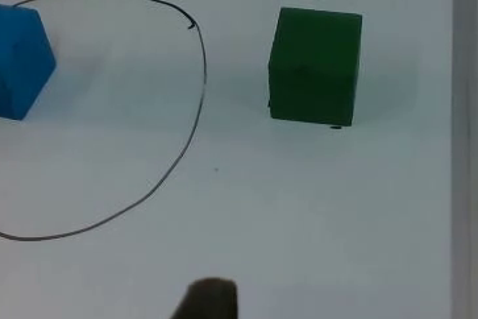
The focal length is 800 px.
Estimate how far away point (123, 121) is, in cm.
49.2
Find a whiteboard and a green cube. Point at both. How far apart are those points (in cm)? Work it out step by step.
Whiteboard: pixel (329, 223), depth ~ 43.6 cm
Green cube: pixel (315, 58), depth ~ 44.8 cm
Difference across the image ~ 9.1 cm
Depth difference = 44.8 - 43.6 = 1.2 cm
Distance = sqrt(difference across the image**2 + depth difference**2) = sqrt(9.1**2 + 1.2**2) = 9.2 cm
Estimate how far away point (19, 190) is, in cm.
46.2
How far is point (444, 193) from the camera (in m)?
0.445
